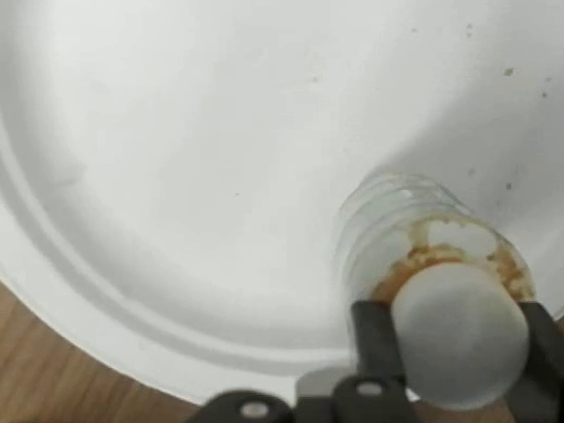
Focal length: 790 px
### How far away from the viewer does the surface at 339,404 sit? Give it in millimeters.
123 mm

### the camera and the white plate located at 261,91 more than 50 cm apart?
No

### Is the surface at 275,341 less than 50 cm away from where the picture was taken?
Yes

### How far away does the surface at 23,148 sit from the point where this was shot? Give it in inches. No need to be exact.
9 in

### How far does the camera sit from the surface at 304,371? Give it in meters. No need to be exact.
0.25 m

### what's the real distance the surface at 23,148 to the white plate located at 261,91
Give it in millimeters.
71 mm

